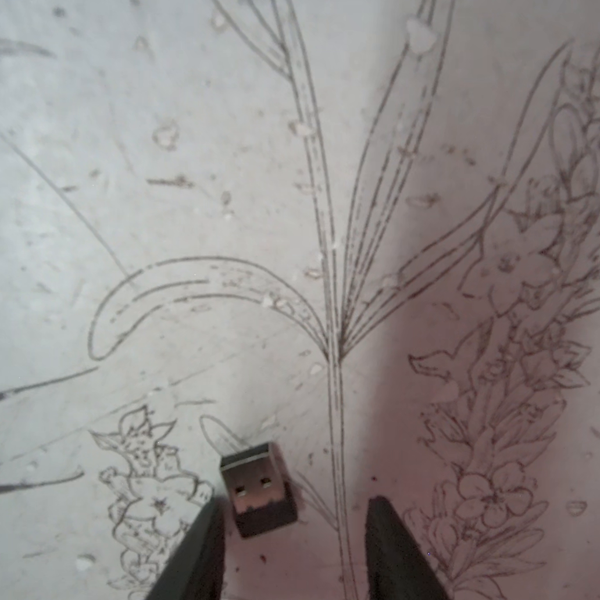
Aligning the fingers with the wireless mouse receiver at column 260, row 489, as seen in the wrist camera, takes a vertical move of 0.9 cm up.
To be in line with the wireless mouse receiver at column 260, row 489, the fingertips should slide 0.9 cm to the left.
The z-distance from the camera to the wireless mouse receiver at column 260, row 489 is 9.2 cm.
